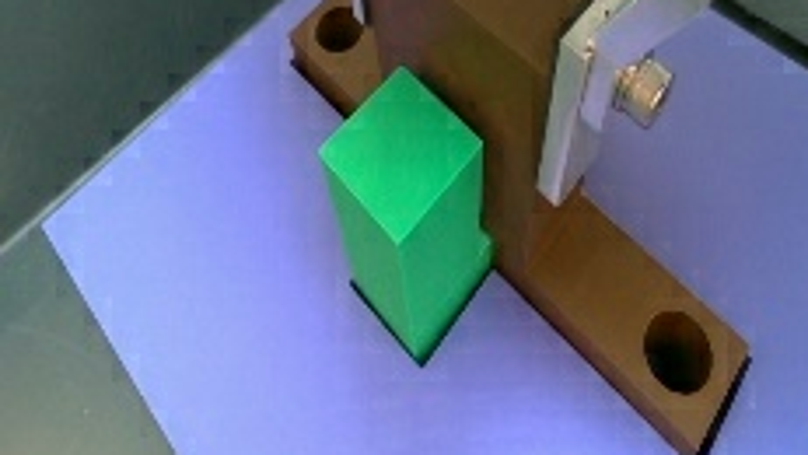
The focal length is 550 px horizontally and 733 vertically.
The breadth of the green block at (404, 173) is about 6.1 cm.
As far as I can tell, the green block at (404, 173) is 13.5 cm from the camera.
